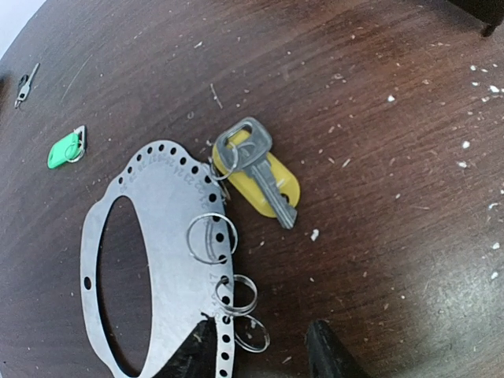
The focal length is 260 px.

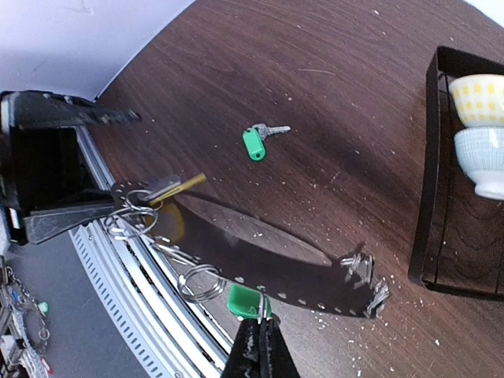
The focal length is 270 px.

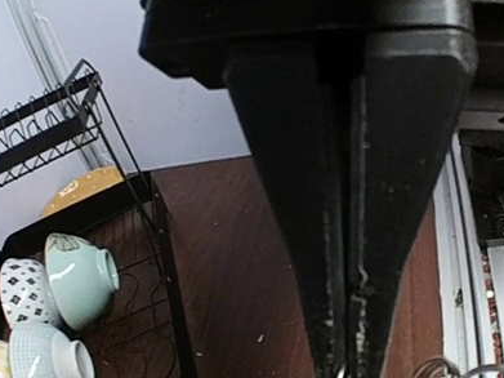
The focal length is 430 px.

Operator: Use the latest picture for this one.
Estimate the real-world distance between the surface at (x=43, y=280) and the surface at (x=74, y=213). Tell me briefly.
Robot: ~8.0 inches
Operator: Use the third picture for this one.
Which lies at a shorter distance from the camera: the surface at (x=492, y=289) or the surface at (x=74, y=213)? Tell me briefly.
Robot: The surface at (x=492, y=289) is in front.
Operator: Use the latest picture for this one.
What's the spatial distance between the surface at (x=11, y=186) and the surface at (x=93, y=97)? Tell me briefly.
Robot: Roughly 15.0 inches in a straight line.
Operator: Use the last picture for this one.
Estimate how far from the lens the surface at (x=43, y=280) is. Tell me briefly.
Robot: Estimated at 18.8 inches.
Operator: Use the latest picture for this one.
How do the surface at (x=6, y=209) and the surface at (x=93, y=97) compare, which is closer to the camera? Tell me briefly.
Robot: The surface at (x=93, y=97) is closer.
